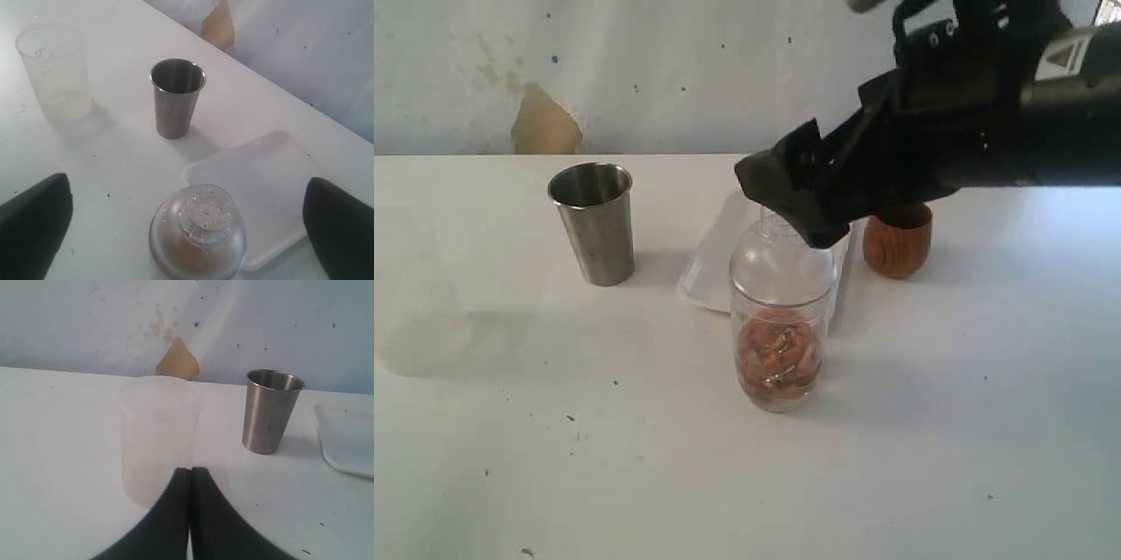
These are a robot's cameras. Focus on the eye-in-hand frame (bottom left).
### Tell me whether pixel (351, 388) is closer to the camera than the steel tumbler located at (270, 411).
no

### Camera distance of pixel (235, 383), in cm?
80.9 cm

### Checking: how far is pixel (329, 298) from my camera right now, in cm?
69.8 cm

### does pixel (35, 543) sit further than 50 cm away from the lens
no

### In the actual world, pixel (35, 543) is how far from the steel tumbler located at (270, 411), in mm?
335 mm

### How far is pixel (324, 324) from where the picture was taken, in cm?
72.5 cm

